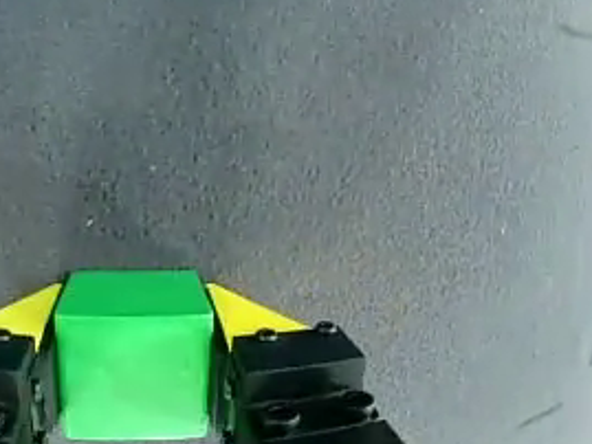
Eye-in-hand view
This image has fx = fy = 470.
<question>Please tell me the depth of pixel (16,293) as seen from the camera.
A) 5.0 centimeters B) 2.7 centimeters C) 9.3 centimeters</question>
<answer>C</answer>
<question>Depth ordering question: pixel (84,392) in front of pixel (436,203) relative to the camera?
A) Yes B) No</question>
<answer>A</answer>
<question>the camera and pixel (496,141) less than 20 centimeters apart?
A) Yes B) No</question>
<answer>A</answer>
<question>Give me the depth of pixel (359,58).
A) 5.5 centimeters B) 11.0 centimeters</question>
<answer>B</answer>
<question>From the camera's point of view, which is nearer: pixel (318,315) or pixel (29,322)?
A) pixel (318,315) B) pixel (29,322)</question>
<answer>B</answer>
